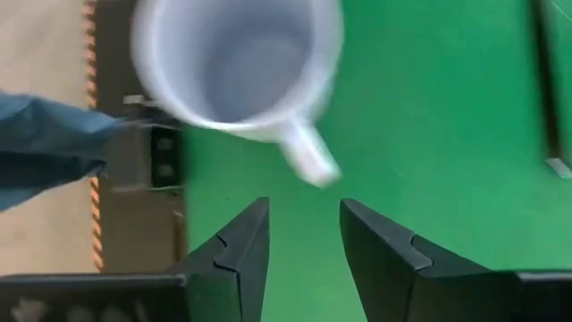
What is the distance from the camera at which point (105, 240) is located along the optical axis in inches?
45.95

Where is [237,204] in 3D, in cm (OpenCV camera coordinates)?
(-3.7, 3.3, 22.3)

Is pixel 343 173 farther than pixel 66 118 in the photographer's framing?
No

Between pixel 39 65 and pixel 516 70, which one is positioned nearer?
pixel 516 70

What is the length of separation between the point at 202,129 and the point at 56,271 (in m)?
1.425

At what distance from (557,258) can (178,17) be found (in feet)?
0.892

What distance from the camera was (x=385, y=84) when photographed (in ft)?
0.684

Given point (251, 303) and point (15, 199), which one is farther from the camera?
point (15, 199)

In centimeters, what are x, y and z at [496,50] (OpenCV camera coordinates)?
(14.5, -7.6, 19.7)

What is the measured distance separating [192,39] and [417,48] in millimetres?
153

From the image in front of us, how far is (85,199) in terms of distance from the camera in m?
1.206

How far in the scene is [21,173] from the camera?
778 mm

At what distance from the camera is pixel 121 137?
0.181 metres

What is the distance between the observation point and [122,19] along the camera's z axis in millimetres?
1124

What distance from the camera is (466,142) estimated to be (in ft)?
0.652

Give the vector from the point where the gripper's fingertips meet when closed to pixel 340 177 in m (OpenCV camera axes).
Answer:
(0.029, -0.007, 0.103)

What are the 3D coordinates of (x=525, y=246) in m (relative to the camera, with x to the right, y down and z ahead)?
(0.160, 0.056, 0.191)

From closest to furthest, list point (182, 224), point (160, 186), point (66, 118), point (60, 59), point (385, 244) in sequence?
point (385, 244) → point (160, 186) → point (182, 224) → point (66, 118) → point (60, 59)

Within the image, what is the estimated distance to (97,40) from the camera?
45.14 inches

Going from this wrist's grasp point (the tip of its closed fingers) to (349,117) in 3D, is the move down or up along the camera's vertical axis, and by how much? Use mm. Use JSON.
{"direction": "up", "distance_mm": 51}

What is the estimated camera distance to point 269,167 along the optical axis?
0.220 m

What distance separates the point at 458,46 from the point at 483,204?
4.33 inches

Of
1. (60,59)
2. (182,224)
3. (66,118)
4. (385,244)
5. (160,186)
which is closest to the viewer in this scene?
(385,244)

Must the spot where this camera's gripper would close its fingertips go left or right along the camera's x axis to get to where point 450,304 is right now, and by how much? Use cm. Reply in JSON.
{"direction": "right", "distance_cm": 1.8}

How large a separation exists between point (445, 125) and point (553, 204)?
0.085m

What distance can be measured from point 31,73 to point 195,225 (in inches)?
56.98

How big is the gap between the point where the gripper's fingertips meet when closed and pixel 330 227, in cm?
10.9
